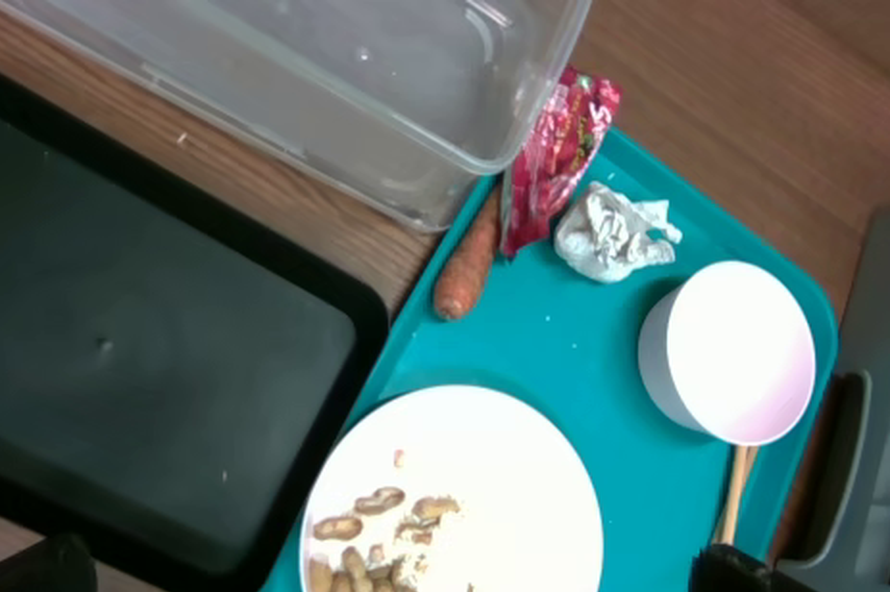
Prompt: If every pixel's y were replaced by height minus y, which side would the white cup land on, left or right?
Response: Right.

Prompt: Sweeping your eyes across this photo in one direction, from which side, left or right, should you start so that the red wrapper is seen before the white cup?
Response: Left.

Prompt: Suppose the red wrapper were carried across to the other side of the gripper. Would the gripper then be to the left of it, as the camera sees it?
Response: No.

Prompt: Treating the image as a 2D array with row 0 at the bottom, is the white cup in a higher-numbered row than the red wrapper?
Response: No.

